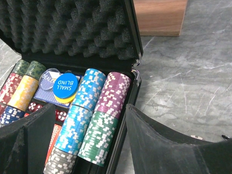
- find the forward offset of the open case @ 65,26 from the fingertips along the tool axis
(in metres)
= 0.158
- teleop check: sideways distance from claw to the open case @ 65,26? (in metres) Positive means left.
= +0.044
